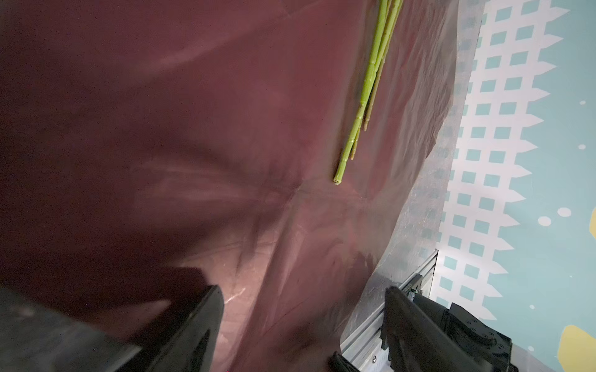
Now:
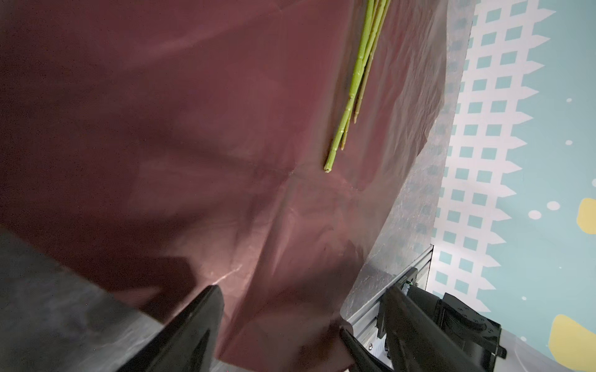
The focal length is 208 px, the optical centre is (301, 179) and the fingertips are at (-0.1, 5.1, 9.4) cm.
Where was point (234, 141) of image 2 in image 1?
[238, 158]
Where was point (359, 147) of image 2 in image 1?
[369, 155]
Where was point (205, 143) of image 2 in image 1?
[205, 161]
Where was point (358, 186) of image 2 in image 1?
[368, 196]
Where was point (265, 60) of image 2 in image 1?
[271, 68]
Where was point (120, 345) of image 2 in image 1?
out of view
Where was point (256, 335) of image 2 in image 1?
[261, 361]
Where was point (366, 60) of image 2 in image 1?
[378, 65]
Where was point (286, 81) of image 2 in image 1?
[294, 90]
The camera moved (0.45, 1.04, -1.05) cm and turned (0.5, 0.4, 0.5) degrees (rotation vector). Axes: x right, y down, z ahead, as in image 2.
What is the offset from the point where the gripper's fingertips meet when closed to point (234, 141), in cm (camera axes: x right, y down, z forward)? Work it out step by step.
Match in image 1: (238, 158)
Lens distortion: small
With the camera's turn undone = (238, 158) rotated by (-0.5, -0.4, -0.5) degrees = (236, 160)
Shift in y = 160 - 141 = 19 px
Pixels from centre = 160 - 179 = -19 px
Depth = (focal length × move down - pixels from centre × move ahead) / shift = (208 × 1.04 - (-19) × (-1.05)) / 19 = (216.32 - 19.95) / 19 = 196.37 / 19 = 10.3 cm
Right of the camera = (x - centre x) × depth / focal length = (234 - 301) × 10.3 / 208 = -3.3 cm
Down from the camera = (y - centre y) × depth / focal length = (141 - 179) × 10.3 / 208 = -1.9 cm
Offset = (right, down, depth) - fingertips = (-3.3, -1.9, 10.3) - (-0.1, 5.1, 9.4) = (-3.2, -7.0, 0.9) cm
Would closing now pinch that exact spot? no
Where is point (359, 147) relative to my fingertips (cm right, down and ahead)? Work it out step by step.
Match in image 1: (369, 155)
Lens distortion: small, but non-square pixels can throw off triangulation
Depth by eye ≈ 21.1 cm
Right of the camera ≈ 5.8 cm
Down from the camera ≈ -3.0 cm
Offset = (right, down, depth) - fingertips = (5.8, -3.0, 21.1) - (-0.1, 5.1, 9.4) = (5.9, -8.1, 11.7) cm
Would closing now pinch that exact spot? no
